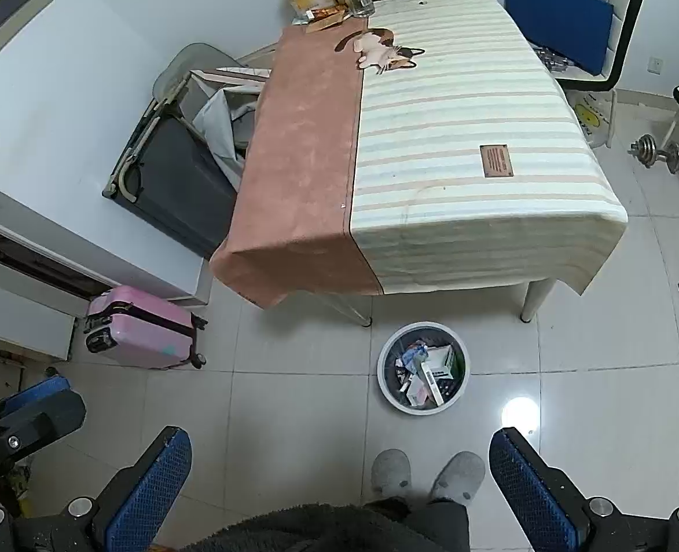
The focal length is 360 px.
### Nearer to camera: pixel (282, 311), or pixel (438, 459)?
The closer one is pixel (438, 459).

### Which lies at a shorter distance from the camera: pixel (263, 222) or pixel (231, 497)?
It looks like pixel (263, 222) is nearer.

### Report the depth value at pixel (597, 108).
118.8 centimeters.

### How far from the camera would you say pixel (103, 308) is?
Around 116.6 centimeters.

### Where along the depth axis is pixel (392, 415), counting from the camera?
It's about 110.4 centimeters away.

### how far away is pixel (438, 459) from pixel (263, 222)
Straight line: 87.9 centimeters.

